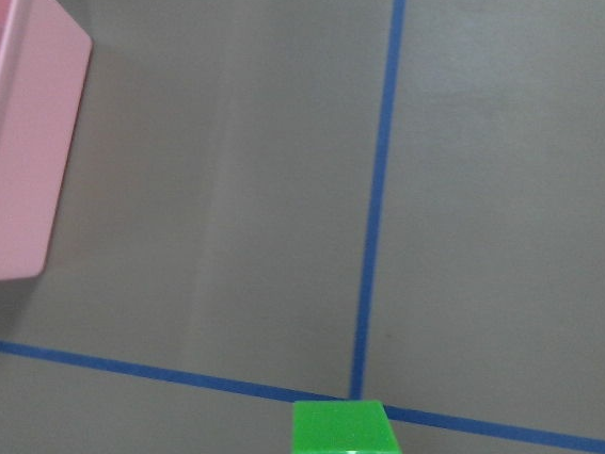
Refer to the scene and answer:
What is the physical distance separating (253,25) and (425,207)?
0.22 meters

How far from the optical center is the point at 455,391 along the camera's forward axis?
37.0 centimetres

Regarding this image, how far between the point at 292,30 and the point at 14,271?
30.3 cm

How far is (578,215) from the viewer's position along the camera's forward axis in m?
0.37

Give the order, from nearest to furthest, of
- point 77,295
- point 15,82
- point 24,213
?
1. point 15,82
2. point 24,213
3. point 77,295

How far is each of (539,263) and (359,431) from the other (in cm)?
27.2

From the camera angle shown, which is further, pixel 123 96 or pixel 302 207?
pixel 123 96

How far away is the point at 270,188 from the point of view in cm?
41.1

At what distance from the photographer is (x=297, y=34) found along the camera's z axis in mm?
425

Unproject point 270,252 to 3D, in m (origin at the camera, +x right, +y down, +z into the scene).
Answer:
(-0.026, 0.021, 0.405)

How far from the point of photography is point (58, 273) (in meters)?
0.43

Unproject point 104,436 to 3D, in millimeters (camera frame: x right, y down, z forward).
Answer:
(-164, 174, 407)

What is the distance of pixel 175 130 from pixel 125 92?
6.1 centimetres

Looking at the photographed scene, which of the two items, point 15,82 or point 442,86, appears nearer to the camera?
point 15,82

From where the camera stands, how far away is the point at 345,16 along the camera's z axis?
42.0 cm

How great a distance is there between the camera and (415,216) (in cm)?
39.0

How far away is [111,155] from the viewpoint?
43.7 cm

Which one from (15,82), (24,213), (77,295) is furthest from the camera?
(77,295)

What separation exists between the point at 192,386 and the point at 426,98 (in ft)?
0.99

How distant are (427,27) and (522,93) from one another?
94 mm

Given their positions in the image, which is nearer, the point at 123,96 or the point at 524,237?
the point at 524,237

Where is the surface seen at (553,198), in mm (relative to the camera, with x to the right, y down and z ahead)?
(191, -22, 376)

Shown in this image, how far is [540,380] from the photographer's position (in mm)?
362
